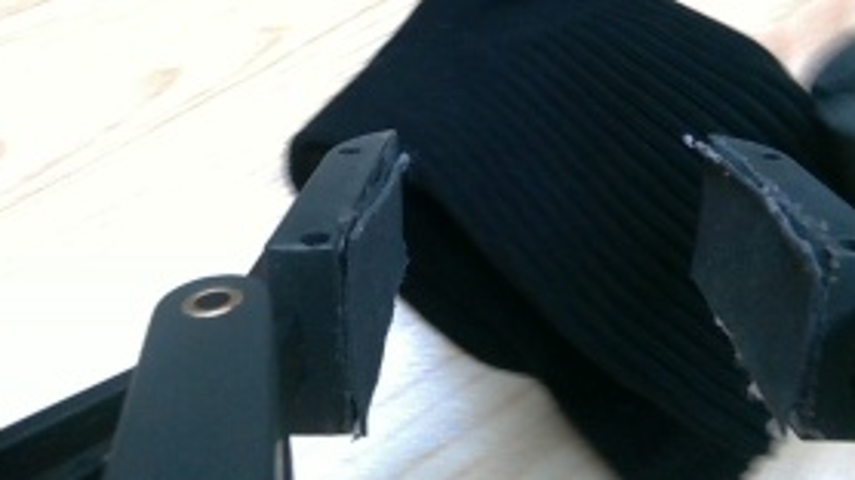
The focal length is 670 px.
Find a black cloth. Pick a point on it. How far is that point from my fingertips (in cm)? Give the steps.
Where the fingertips would meet: pixel (543, 192), depth ≈ 11.4 cm
Black cloth: pixel (545, 78), depth ≈ 16.7 cm
Forward = object depth − fingertip depth = 16.7 − 11.4 = 5.3 cm
Right of the fingertips ≈ 0.5 cm
Down from the fingertips ≈ -2.5 cm
Total distance = √(forward² + right² + down²) = √(5.3² + 0.5² + (-2.5)²) = 5.9 cm
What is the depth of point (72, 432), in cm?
6.2
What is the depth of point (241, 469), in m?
0.048
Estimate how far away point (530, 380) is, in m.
0.159
